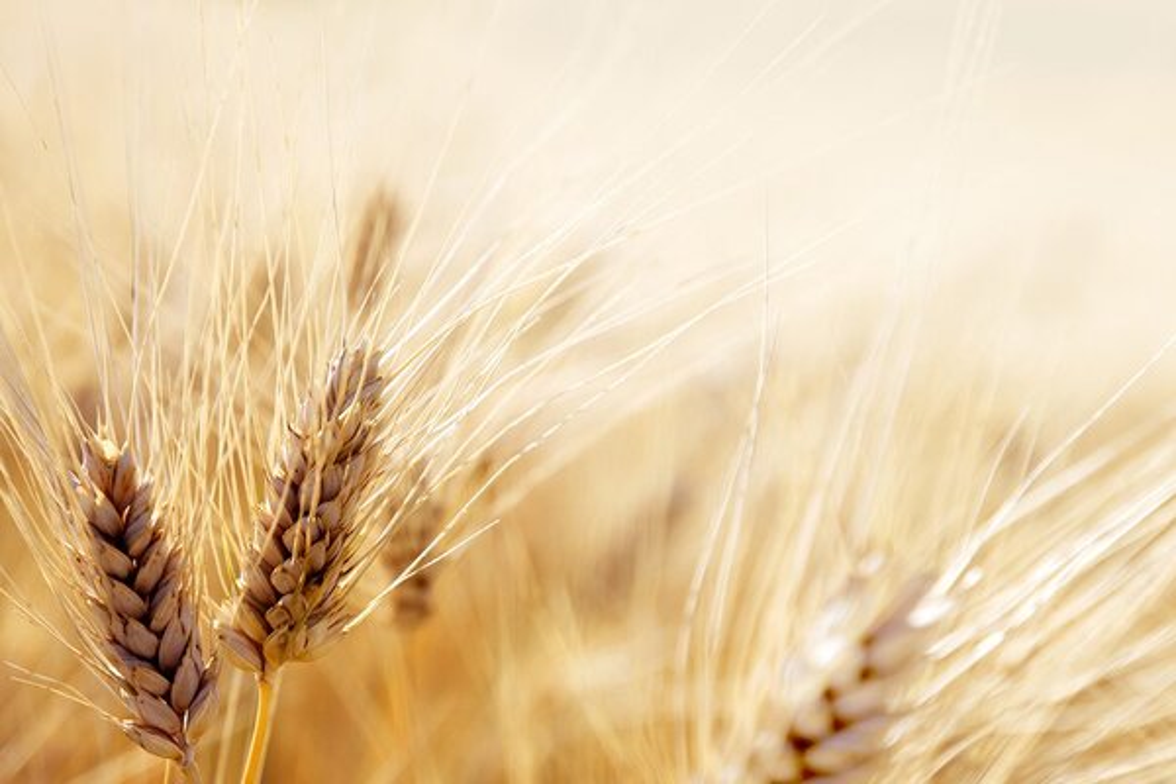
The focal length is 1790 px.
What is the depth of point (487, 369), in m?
0.371
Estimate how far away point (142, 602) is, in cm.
32.5
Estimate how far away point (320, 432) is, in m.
0.335
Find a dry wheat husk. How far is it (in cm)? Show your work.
Position in the image: (144, 606)
Opposite edges: (100, 438), (187, 767)
Span in pixels = √((187 − 100)² + (767 − 438)²) = 340 px
True span ≈ 6.2 cm
Distance from the camera = focal length × true span / span in pixels = 1790 × 6.2 / 340 = 32.6 cm
